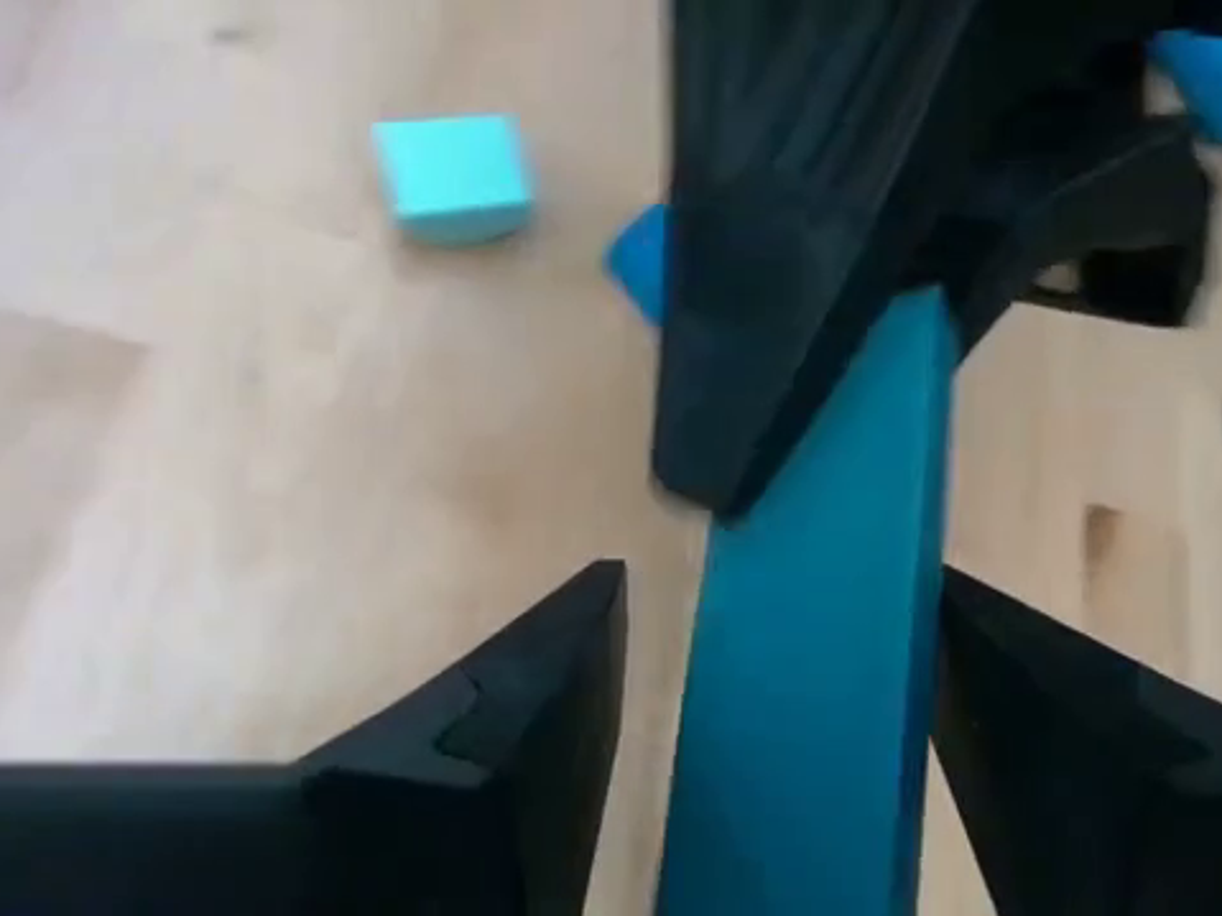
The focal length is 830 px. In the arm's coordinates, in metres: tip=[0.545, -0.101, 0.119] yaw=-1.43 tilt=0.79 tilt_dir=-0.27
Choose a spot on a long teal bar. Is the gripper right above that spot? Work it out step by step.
Long teal bar: pixel (809, 636)
Spot straight below the gripper: (766, 612)
Gap right in the picture: about -0.007 m, ignoring height (the point only appears right of the landing spot because of the viewpoint)
Gap up in the picture: about -0.007 m
Picture right, in the arm's axes = (cos(yaw), sin(yaw)) = (cos(-1.43), sin(-1.43)) = (0.140, -0.990)
Picture up, in the arm's axes = (-sin(yaw), cos(yaw)) = (0.990, 0.140)
Move = gap right * picture right + gap up * picture up = -0.007 * (0.140, -0.990) + (-0.007) * (0.990, 0.140) = (-0.008, 0.006) m
Target = tip + move = (0.545, -0.101) + (-0.008, 0.006) = (0.537, -0.095) m
Length of the move = sqrt((-0.008)^2 + 0.006^2) = 0.010 m
Lined up (within 0.02 m)? 0.010 < 0.02, so yes
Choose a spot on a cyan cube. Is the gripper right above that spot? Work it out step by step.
Cyan cube: pixel (452, 177)
Spot straight below the gripper: (766, 612)
Gap right in the picture: about -0.042 m
Gap up in the picture: about 0.128 m
Picture right, in the arm's axes = (cos(yaw), sin(yaw)) = (cos(-1.43), sin(-1.43)) = (0.140, -0.990)
Picture up, in the arm's axes = (-sin(yaw), cos(yaw)) = (0.990, 0.140)
Move = gap right * picture right + gap up * picture up = -0.042 * (0.140, -0.990) + 0.128 * (0.990, 0.140) = (0.121, 0.059) m
Target = tip + move = (0.545, -0.101) + (0.121, 0.059) = (0.666, -0.042) m
Length of the move = sqrt(0.121^2 + 0.059^2) = 0.135 m
Lined up (within 0.02 m)? 0.135 >= 0.02, so no
